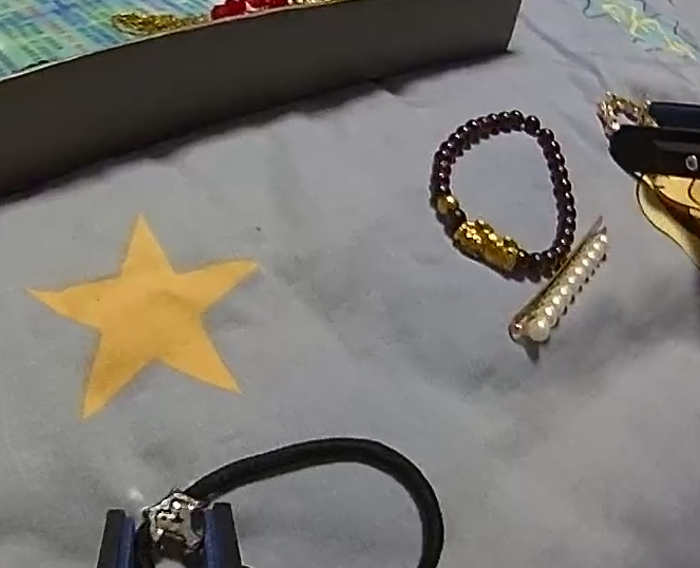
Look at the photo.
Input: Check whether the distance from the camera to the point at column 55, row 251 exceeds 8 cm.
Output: yes
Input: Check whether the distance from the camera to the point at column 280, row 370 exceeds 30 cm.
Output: no
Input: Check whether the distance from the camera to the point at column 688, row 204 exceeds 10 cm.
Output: yes
